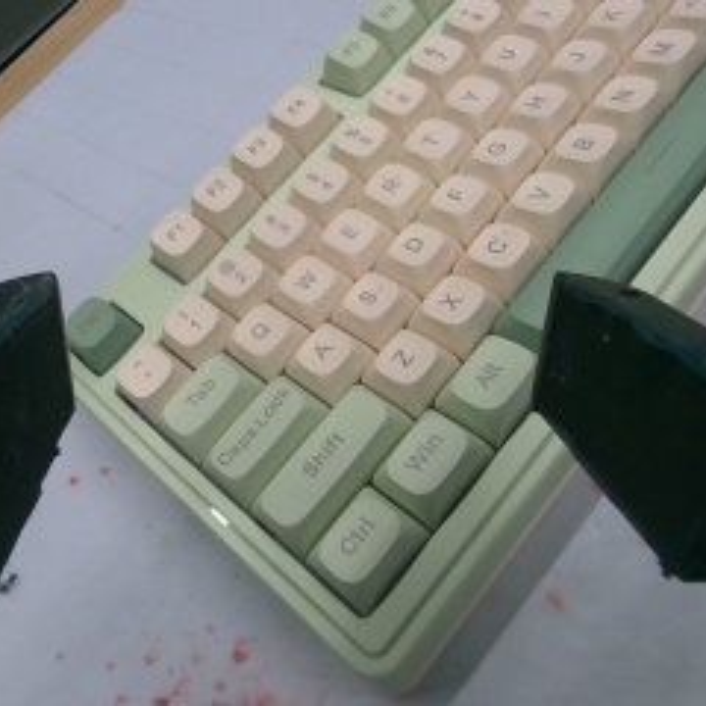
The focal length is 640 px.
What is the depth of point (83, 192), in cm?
29.3
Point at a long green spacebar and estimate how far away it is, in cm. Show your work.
Position in the image: (607, 248)
Edge pixels: (631, 155), (688, 202)
Apparent size = √((688 - 631)² + (202 - 155)²) = 74 px
Actual size ≈ 1.8 cm
Distance from the camera = focal length × actual size / apparent size = 640 × 1.8 / 74 = 15.6 cm
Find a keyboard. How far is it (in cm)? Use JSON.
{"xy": [516, 139], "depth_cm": 17.3}
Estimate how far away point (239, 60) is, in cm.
30.1
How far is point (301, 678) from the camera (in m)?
0.15
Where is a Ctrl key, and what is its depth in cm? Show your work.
Position in the image: (369, 548)
Edge pixels: (335, 587), (399, 510)
Apparent size = √((399 - 335)² + (587 - 510)²) = 100 px
Actual size ≈ 2.1 cm
Distance from the camera = focal length × actual size / apparent size = 640 × 2.1 / 100 = 13.4 cm
